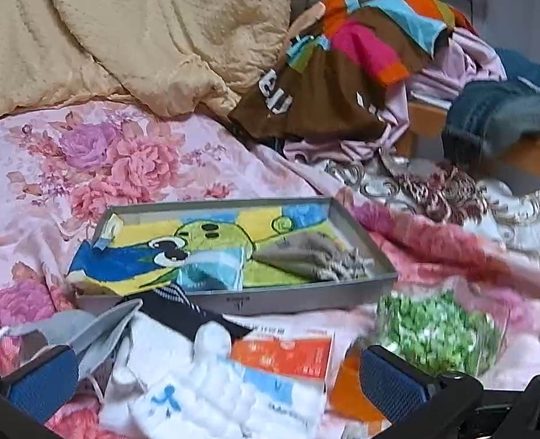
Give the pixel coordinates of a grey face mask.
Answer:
(79,335)

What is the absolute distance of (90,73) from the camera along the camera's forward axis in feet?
2.778

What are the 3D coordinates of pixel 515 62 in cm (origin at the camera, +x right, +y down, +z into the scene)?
(151.8, -96.7, 225.0)

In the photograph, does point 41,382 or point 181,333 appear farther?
point 181,333

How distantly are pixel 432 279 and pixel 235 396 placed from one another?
349mm

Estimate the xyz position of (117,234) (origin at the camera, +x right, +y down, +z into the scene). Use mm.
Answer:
(-220, 20, 608)

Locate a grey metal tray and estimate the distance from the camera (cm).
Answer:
(289, 300), 45.4 cm

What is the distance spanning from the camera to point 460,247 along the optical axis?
0.517 m

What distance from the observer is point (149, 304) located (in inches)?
13.90

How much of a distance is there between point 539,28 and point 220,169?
2885 mm

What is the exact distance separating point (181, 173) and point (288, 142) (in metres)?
0.223

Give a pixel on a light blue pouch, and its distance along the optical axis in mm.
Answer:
(213, 271), 456 mm

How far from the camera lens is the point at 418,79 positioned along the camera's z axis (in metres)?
0.815

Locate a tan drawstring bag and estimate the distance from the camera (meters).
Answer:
(306,256), 0.515 meters

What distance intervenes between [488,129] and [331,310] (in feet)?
1.336

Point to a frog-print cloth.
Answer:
(190,244)

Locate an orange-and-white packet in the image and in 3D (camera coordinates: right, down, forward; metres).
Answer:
(284, 356), at (0.013, 0.112, 0.349)

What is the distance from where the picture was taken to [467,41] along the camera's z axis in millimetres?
905

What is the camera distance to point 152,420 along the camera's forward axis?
250 mm

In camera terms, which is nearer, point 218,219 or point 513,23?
point 218,219

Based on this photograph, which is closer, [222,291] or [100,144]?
[222,291]

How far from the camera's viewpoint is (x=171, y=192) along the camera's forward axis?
755 mm

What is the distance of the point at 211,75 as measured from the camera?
0.901 metres
